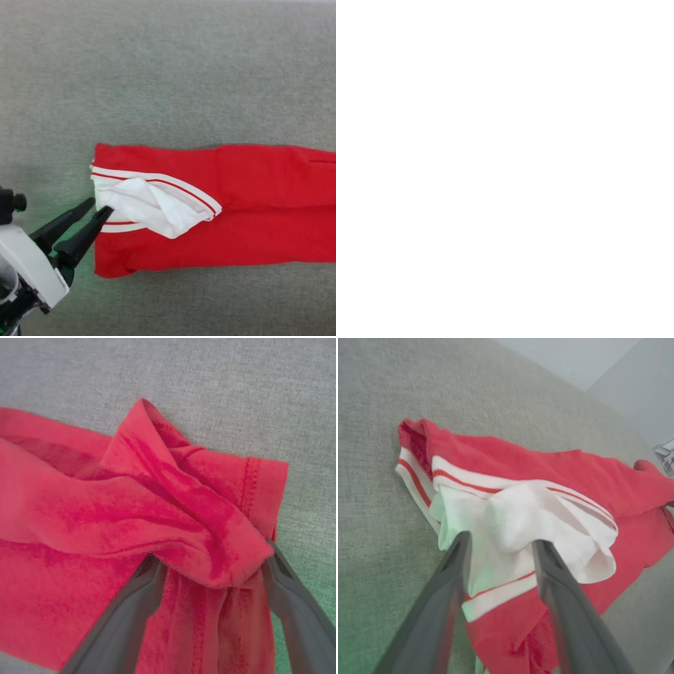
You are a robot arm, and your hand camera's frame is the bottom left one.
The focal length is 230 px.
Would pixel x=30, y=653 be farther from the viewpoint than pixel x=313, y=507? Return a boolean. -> true
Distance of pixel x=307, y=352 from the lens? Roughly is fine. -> ~12 cm
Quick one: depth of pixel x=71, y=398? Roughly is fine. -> ~17 cm
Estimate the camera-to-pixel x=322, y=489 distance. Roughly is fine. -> ~10 cm
